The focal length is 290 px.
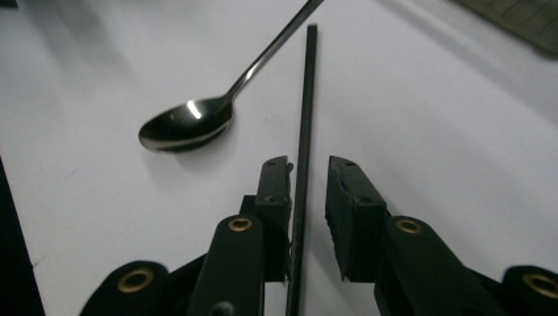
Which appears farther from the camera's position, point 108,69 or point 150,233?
point 108,69

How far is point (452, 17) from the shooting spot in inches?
6.55

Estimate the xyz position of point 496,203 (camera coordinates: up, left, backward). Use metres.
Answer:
(-0.019, -0.093, -0.121)

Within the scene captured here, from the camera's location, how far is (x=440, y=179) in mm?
128

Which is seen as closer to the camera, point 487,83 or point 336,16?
point 487,83

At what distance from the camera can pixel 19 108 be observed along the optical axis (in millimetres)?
178

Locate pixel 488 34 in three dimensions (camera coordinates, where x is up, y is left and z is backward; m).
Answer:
(0.069, -0.117, -0.158)

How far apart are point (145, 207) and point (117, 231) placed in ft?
0.05

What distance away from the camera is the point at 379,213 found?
0.07m

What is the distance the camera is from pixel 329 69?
0.530 feet

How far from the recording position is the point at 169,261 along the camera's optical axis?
126 millimetres

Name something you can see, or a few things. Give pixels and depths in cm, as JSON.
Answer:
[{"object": "black chopstick", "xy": [303, 119], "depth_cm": 14.8}]

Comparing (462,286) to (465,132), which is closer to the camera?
(462,286)

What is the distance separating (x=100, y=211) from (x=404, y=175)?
14.7 centimetres

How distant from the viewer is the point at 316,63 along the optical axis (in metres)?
0.16

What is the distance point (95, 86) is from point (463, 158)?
0.21 m

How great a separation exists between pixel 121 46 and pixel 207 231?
144mm

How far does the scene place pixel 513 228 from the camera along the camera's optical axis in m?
0.12
